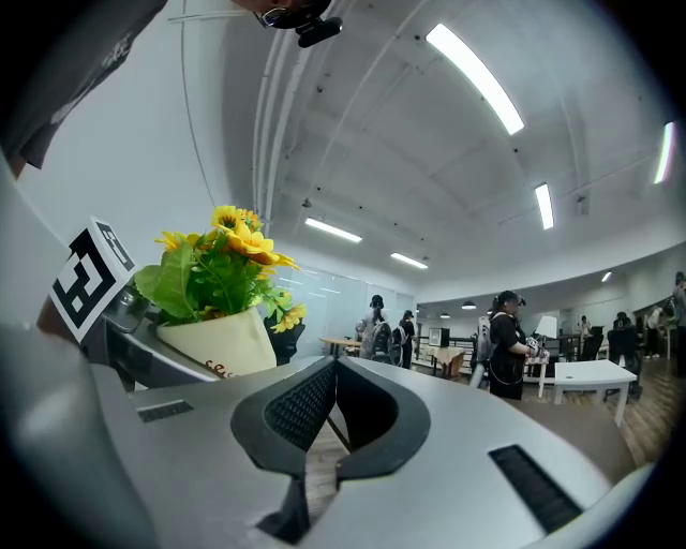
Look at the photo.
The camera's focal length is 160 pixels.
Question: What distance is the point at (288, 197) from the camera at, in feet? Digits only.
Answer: 12.4

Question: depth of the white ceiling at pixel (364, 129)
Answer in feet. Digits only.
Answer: 6.9

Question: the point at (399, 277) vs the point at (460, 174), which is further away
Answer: point at (399, 277)

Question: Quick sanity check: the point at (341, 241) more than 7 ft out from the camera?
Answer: Yep.

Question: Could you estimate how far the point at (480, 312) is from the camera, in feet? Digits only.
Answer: 17.2

